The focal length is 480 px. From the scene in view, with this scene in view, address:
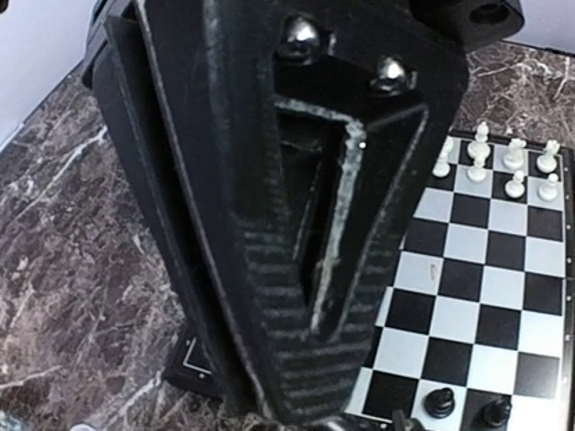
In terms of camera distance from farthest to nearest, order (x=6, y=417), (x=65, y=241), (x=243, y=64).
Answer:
(x=65, y=241), (x=6, y=417), (x=243, y=64)

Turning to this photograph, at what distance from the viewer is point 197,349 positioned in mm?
328

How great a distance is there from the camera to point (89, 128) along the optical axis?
0.53m

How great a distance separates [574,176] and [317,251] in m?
0.37

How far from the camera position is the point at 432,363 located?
0.964ft

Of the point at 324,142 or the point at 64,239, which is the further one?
the point at 64,239

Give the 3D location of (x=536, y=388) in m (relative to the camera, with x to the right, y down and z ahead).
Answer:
(0.161, 0.116, 0.268)

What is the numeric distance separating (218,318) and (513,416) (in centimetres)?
26.1

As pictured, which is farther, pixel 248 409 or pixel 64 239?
pixel 64 239

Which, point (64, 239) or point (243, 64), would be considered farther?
point (64, 239)

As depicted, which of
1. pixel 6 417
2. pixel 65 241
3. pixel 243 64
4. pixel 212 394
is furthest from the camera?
pixel 65 241

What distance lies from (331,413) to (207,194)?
4.8 centimetres

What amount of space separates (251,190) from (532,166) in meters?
0.38

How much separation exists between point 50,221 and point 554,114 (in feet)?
1.74

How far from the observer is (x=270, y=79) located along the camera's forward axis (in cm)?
7.0

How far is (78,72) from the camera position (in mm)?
612

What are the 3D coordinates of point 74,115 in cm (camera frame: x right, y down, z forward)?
(-27.0, -12.1, 55.0)

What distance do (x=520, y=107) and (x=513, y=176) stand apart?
13.7cm

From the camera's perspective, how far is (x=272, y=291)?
7.6cm

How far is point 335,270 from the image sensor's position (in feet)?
0.29

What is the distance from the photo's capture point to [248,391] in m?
0.08

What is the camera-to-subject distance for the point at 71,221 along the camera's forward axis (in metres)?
0.44

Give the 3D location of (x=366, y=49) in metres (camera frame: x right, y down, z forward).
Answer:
(0.014, -0.029, 0.080)
